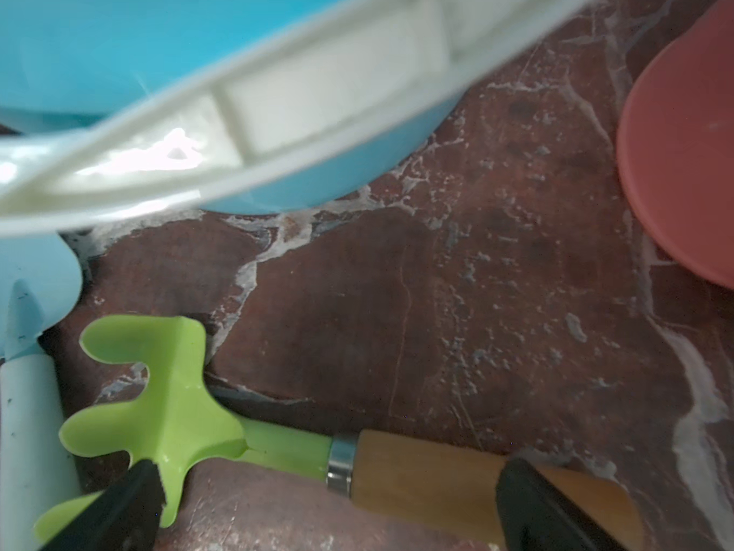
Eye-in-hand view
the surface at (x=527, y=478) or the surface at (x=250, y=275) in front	surface at (x=527, y=478)
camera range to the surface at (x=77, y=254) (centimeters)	15.1
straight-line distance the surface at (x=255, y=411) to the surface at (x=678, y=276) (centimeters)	16.0
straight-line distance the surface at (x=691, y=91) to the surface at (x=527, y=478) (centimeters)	11.0
